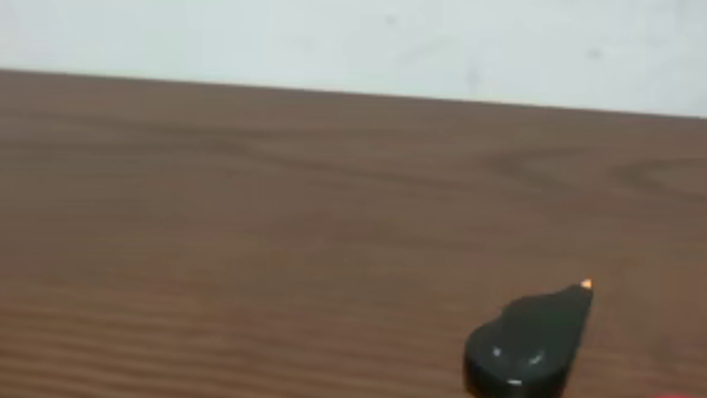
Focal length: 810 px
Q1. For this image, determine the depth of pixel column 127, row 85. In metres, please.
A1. 0.658 m

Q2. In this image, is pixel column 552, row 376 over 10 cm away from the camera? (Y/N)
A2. Y

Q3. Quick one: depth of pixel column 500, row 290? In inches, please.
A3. 15.9 in

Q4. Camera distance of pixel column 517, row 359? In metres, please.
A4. 0.330 m

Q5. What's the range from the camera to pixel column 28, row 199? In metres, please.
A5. 0.507 m

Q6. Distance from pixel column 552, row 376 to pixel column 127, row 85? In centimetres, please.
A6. 45.0 cm

